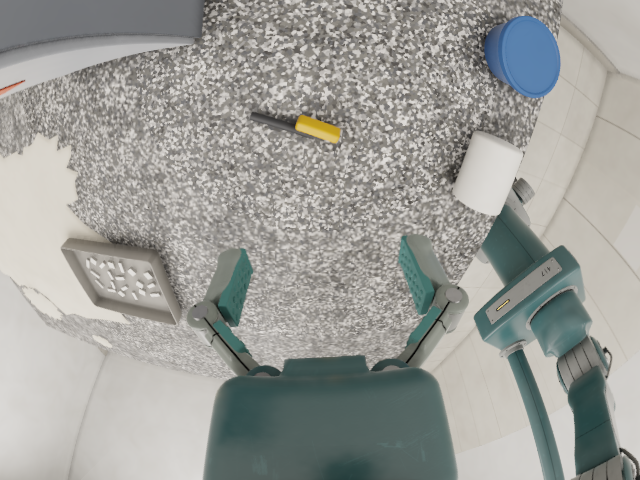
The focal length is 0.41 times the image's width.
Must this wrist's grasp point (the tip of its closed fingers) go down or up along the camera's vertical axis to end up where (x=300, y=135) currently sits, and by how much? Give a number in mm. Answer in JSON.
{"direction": "up", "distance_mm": 137}

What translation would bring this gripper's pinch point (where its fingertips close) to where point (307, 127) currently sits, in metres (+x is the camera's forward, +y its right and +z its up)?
(0.170, -0.017, 0.139)

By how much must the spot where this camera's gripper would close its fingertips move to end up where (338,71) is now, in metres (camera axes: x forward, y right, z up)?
(0.146, 0.020, 0.206)

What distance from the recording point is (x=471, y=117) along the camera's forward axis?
0.294 meters

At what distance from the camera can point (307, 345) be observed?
642mm

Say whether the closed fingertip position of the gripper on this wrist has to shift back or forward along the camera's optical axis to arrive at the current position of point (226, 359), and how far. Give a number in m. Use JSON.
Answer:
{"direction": "back", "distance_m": 0.044}

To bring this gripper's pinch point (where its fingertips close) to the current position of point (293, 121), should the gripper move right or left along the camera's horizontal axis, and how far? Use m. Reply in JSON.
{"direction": "left", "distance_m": 0.035}

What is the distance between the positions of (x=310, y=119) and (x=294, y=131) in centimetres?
2.5

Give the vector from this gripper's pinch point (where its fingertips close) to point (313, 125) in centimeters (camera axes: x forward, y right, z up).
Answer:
(17.1, -1.0, 14.2)

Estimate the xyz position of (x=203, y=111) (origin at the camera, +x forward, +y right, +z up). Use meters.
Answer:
(0.290, -0.151, 0.167)

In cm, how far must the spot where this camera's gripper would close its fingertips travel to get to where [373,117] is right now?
25.2

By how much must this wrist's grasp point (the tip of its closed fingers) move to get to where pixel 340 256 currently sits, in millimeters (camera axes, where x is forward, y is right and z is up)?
(328, 33, -22)

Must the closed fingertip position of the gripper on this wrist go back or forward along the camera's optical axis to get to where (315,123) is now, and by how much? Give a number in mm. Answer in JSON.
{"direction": "forward", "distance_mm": 174}

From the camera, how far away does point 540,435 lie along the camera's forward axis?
332 millimetres

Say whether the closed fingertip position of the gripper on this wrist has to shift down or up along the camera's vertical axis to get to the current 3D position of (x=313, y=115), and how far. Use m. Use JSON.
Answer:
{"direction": "up", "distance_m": 0.161}

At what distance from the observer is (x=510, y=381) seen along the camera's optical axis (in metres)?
1.414

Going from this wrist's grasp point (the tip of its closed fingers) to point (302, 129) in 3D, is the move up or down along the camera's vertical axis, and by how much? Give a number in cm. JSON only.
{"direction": "up", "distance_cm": 13.8}

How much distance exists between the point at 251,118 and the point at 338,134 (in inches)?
4.28

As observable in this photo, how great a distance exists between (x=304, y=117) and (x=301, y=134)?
23 millimetres

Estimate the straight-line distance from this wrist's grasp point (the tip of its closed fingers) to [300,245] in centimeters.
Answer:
31.4
